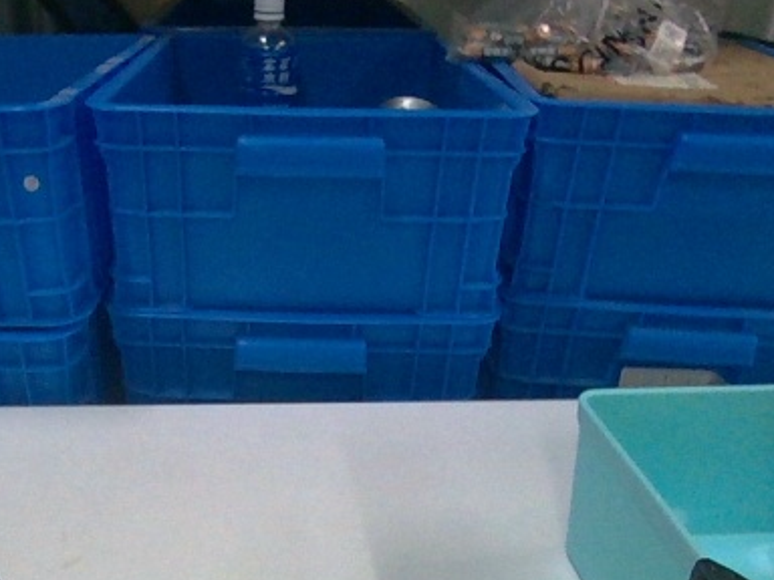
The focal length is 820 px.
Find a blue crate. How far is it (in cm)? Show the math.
Location: (345, 206)
Edge pixels: (109, 172), (512, 172)
Size in pixels = 512 - 109 = 403 px
Actual size ≈ 28.5 cm
Depth = focal length · actual size / size in pixels = 820 · 28.5 / 403 = 58.0 cm
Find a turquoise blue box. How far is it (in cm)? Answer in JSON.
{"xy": [770, 480], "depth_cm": 46.1}
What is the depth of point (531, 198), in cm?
62.3
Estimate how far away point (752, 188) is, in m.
0.604
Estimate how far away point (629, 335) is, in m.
0.658
